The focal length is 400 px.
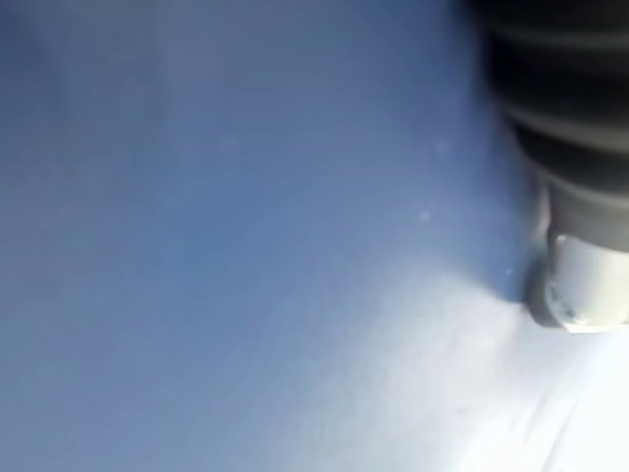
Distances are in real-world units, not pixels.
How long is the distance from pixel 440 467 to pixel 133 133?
0.464 feet

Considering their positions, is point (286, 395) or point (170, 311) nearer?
point (170, 311)

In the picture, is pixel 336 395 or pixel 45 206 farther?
pixel 336 395

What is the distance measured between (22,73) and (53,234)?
24mm

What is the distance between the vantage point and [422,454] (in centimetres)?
12.6

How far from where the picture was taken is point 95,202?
0.224 ft

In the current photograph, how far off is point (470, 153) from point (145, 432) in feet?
0.36

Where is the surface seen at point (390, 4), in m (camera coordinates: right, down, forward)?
(0.015, -0.045, 0.077)

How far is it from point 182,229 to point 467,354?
0.09m

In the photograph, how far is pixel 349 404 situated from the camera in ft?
0.39

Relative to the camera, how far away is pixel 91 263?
0.233ft

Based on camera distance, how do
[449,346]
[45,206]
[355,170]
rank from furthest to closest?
[449,346] > [355,170] > [45,206]

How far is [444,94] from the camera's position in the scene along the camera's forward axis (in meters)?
0.09

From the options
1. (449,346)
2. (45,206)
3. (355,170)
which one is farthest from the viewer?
(449,346)

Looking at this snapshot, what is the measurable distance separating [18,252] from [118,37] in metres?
0.04

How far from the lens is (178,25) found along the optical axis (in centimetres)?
6.6

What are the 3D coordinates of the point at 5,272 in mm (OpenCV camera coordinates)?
(-47, 6, 65)

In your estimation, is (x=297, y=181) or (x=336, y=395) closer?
(x=297, y=181)

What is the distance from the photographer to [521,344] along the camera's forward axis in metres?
0.13

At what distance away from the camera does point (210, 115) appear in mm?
71

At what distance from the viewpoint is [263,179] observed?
0.08 meters

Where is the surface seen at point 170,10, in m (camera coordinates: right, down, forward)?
(-0.022, -0.035, 0.065)

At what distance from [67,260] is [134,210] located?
1.3 cm
